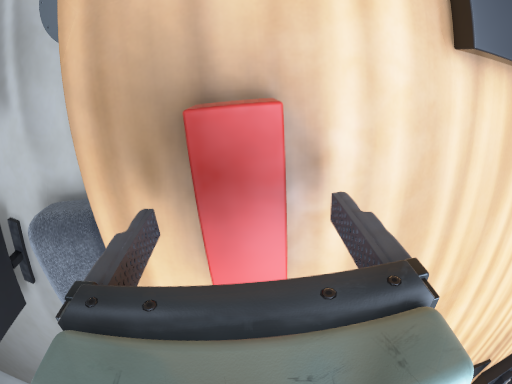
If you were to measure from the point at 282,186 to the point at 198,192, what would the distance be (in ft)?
0.163

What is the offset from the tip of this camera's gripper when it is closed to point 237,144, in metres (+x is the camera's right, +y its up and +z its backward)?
(-0.002, 0.040, 0.019)

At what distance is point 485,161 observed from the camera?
0.197 metres

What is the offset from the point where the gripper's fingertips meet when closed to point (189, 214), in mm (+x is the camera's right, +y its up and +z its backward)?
(-44, -3, -39)

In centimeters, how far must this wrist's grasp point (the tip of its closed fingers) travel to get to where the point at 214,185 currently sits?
2.6

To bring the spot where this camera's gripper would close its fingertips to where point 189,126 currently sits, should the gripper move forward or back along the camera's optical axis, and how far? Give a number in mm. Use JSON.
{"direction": "back", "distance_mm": 25}

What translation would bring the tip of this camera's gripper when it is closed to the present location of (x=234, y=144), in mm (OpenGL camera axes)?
(-4, 40, 19)

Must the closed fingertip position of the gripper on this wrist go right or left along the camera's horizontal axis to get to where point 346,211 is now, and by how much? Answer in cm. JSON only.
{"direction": "right", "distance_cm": 5.6}

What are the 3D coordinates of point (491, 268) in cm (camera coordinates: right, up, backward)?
(33.6, -10.9, -26.2)

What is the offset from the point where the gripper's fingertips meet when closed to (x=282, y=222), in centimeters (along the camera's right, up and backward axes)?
(2.5, -0.5, -0.2)

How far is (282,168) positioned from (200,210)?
0.181 ft

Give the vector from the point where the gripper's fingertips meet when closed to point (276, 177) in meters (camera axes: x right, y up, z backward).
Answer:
(0.020, 0.023, 0.010)

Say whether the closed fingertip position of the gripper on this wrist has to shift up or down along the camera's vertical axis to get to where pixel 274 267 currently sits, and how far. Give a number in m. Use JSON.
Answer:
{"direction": "down", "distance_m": 0.038}

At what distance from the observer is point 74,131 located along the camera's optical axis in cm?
16.9

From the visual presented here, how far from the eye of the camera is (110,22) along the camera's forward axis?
0.461 feet

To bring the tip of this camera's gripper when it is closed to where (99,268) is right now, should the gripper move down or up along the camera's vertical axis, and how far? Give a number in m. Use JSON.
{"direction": "down", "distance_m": 0.020}

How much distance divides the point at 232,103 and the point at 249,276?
0.116m

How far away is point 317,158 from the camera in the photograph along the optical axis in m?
0.189

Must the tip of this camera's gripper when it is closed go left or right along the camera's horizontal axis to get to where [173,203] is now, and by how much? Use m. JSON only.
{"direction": "left", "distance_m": 0.055}

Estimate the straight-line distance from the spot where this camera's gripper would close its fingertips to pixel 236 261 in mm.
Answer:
35
